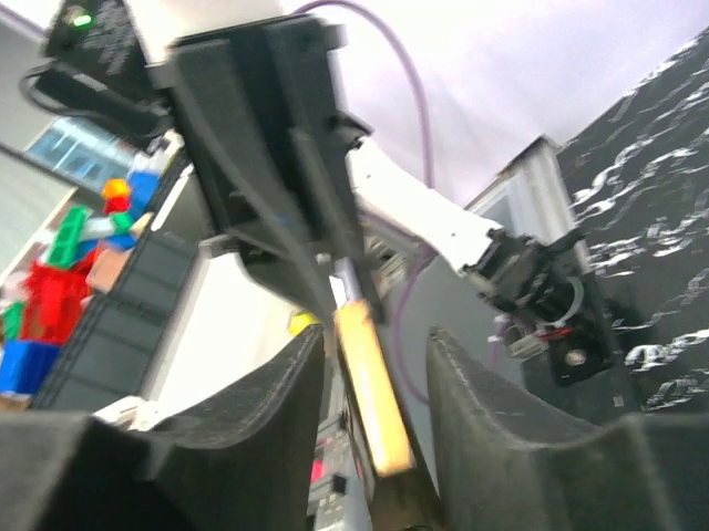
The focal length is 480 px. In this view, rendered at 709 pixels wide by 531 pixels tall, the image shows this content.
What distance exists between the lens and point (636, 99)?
2.054 ft

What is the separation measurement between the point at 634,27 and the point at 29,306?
236.5cm

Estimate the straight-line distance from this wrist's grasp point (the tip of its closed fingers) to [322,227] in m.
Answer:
0.065

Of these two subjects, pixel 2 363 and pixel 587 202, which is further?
pixel 2 363

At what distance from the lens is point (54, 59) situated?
23.6cm

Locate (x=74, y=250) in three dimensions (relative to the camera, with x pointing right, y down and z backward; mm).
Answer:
(-1367, -73, -2419)

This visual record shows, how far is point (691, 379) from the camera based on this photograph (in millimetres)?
407

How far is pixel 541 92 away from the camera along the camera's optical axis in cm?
70.5

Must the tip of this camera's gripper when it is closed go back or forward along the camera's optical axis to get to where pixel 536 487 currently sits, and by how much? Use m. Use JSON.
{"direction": "back", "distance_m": 0.101}

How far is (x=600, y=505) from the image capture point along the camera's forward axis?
1.49 inches

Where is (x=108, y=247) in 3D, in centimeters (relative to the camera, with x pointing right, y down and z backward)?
(-122.8, -9.1, -246.1)

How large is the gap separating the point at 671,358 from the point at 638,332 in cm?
4.7

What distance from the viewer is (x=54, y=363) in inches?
78.12

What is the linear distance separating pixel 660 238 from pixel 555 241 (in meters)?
0.132

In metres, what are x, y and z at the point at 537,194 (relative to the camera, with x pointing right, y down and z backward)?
(0.279, -0.108, -0.714)

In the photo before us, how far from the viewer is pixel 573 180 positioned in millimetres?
660

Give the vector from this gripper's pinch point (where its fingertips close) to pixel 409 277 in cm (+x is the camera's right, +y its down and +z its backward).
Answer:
(10.7, 0.4, -78.0)

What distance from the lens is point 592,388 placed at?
0.488 meters

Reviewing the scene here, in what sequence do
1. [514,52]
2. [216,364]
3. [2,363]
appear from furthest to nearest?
1. [216,364]
2. [2,363]
3. [514,52]

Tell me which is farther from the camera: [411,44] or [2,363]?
[2,363]

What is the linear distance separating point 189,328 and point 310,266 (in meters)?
2.413

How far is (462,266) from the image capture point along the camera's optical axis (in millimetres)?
511

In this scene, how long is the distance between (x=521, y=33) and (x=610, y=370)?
0.461 m

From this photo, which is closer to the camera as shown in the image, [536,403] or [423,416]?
[536,403]

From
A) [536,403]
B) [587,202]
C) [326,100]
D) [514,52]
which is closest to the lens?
[536,403]

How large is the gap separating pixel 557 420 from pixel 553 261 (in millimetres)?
474

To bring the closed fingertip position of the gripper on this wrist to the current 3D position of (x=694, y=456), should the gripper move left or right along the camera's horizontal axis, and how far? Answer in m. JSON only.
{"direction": "right", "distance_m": 0.022}
